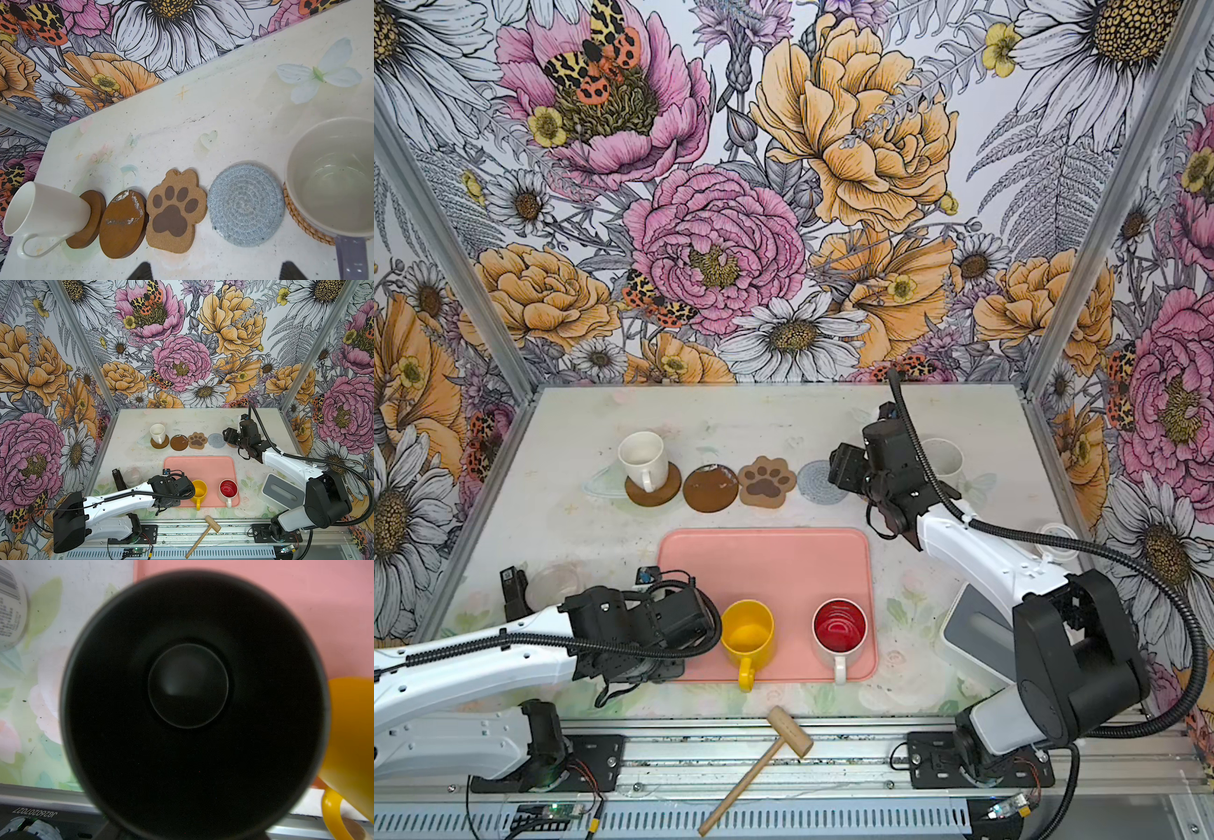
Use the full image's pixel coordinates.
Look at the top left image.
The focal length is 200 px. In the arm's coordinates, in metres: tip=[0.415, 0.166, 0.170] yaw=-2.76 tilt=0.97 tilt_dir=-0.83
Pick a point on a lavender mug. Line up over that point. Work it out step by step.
Lavender mug: pixel (355, 178)
Spot straight below the gripper: (280, 260)
Error right in the picture ≈ 0.090 m
Error up in the picture ≈ 0.076 m
Picture right, in the arm's axes = (cos(yaw), sin(yaw)) = (cos(-2.76), sin(-2.76)) = (-0.928, -0.372)
Picture up, in the arm's axes = (-sin(yaw), cos(yaw)) = (0.372, -0.928)
Move = error right × picture right + error up × picture up = 0.090 × (-0.928, -0.372) + 0.076 × (0.372, -0.928) = (-0.055, -0.104) m
Goal = tip + move = (0.415, 0.166) + (-0.055, -0.104) = (0.360, 0.062) m
Length of the move = √((-0.055)² + (-0.104)²) = 0.118 m
Lined up before the move (within 0.02 m)? 0.118 ≥ 0.02, so no
